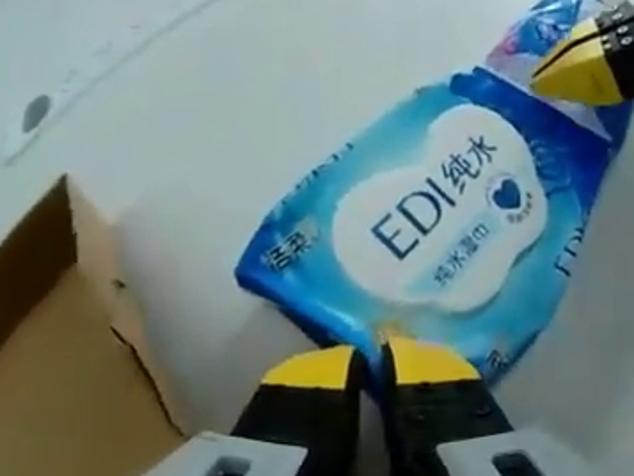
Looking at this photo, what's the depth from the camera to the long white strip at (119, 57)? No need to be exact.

Approximately 11 inches.

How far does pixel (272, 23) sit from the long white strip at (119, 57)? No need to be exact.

Approximately 6 inches.

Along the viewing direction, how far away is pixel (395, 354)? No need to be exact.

Approximately 4 inches.

